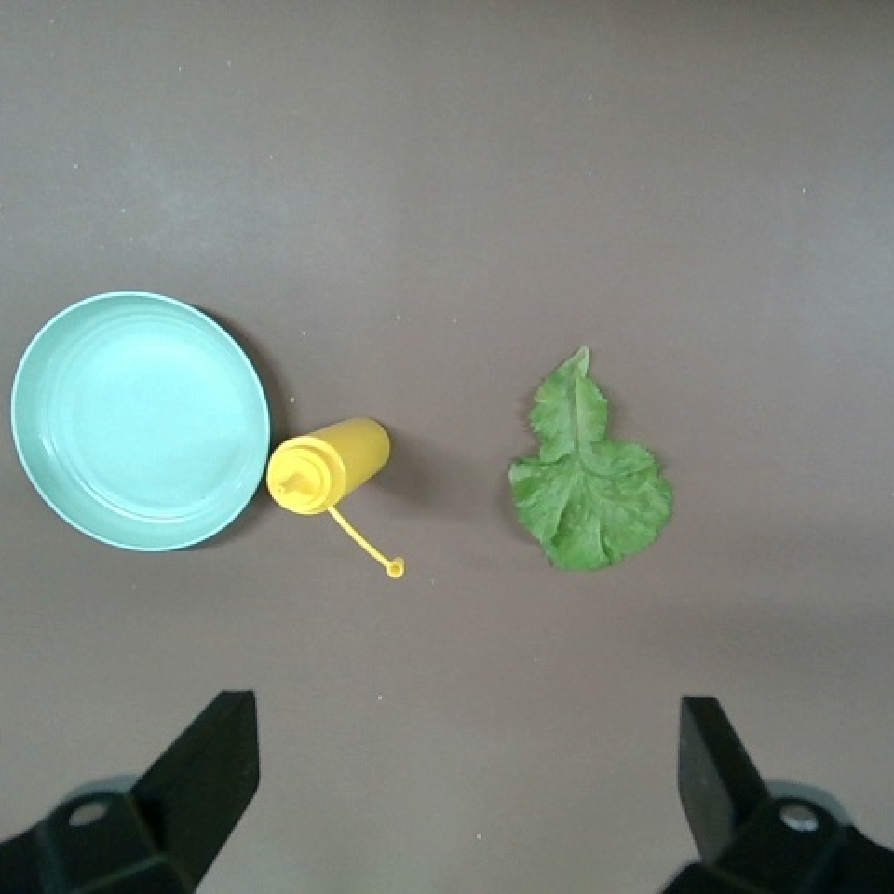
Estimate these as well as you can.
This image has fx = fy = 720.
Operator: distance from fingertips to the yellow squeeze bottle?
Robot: ~28.0 cm
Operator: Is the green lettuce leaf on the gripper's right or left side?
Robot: right
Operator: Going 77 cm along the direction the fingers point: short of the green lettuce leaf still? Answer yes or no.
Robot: no
